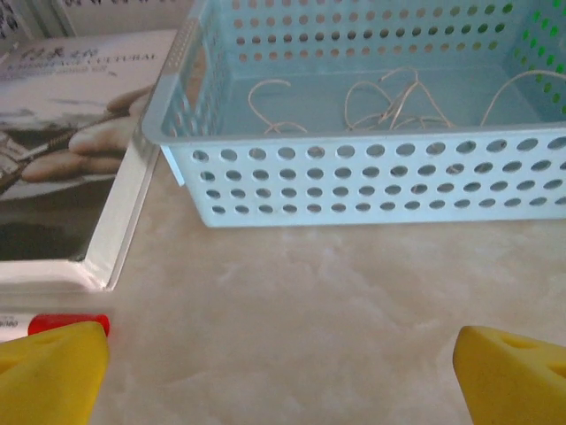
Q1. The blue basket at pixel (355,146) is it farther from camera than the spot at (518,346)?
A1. Yes.

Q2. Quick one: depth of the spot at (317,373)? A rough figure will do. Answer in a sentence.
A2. The depth of the spot at (317,373) is 0.18 metres.

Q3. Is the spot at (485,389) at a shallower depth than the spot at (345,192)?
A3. Yes.

